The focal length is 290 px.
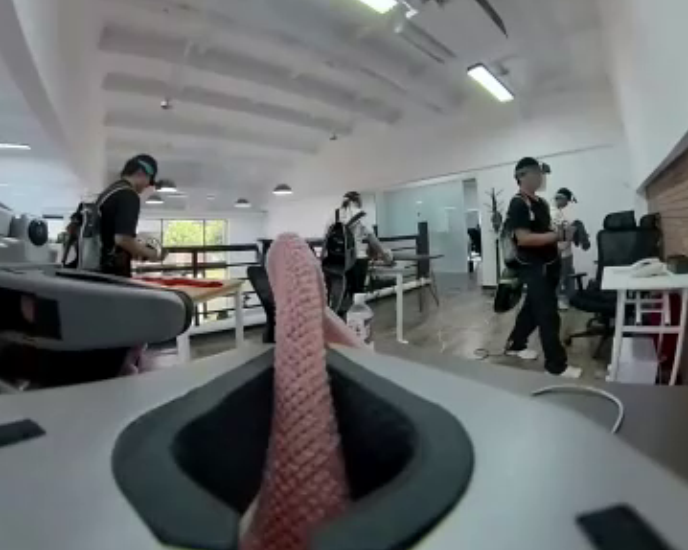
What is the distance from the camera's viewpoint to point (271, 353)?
97 mm

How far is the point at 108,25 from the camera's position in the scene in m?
1.740

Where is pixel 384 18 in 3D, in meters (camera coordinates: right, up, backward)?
(0.536, 2.694, -2.321)

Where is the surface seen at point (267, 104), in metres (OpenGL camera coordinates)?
(-1.298, 2.926, -4.265)

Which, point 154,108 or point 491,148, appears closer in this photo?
point 154,108

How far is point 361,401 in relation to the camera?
84 millimetres

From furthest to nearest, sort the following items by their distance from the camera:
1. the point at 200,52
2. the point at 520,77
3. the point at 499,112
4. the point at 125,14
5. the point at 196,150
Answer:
the point at 196,150
the point at 499,112
the point at 520,77
the point at 200,52
the point at 125,14

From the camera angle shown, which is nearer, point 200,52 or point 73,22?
point 73,22

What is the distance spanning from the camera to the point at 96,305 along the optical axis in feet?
0.332

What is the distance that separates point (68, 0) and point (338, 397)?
3.073 m

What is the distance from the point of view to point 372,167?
5450 mm

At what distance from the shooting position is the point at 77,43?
147.1 centimetres

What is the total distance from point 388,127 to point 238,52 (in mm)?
3343

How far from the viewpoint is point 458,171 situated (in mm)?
5015

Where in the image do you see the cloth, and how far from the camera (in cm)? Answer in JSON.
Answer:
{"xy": [299, 424], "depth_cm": 8.2}

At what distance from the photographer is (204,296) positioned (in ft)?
5.702

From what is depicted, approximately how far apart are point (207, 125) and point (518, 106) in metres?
5.579

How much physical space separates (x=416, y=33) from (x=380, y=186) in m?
3.526
